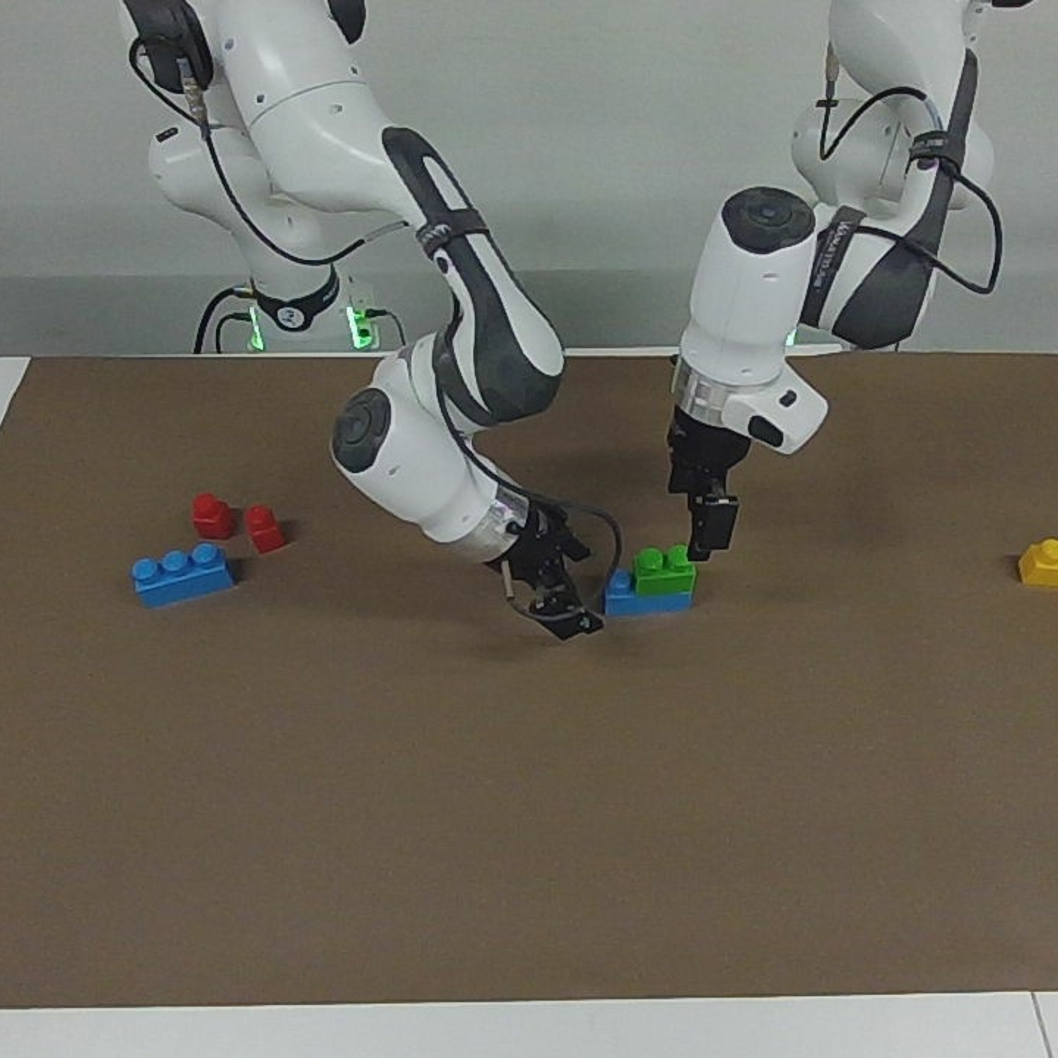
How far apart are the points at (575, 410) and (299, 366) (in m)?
0.38
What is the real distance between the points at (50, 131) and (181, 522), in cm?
100.6
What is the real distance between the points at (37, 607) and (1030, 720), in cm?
107.4
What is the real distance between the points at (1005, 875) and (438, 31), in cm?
146.6
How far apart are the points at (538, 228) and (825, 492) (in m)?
0.99
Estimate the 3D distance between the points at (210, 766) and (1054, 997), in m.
0.81
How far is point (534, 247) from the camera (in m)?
1.86
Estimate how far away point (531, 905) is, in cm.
82.6
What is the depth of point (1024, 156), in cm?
174.7
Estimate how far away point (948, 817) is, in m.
0.88
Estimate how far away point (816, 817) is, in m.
0.88
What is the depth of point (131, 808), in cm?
87.0
